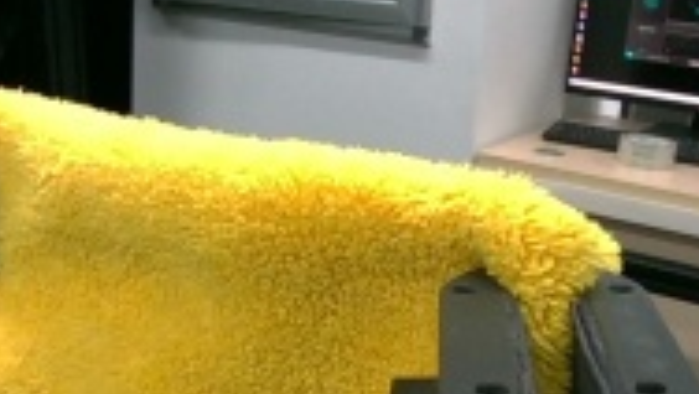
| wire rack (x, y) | No wire rack in view |
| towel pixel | <221, 377> |
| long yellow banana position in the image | No long yellow banana in this image |
